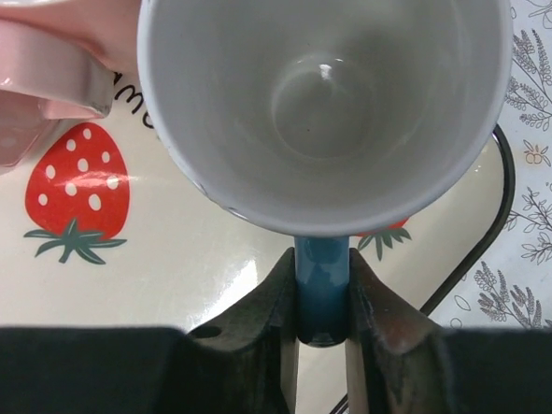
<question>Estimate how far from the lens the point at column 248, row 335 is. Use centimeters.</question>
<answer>About 7 centimeters.</answer>
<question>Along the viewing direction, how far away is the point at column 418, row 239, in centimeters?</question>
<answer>Somewhere near 19 centimeters.</answer>
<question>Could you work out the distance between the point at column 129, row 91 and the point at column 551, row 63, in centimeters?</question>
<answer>I'd say 21 centimeters.</answer>
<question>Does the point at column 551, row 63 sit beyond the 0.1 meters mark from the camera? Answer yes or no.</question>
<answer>Yes.</answer>
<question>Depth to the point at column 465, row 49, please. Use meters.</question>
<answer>I'd estimate 0.09 meters.</answer>
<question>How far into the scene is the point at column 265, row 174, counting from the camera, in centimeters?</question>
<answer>I'd say 11 centimeters.</answer>
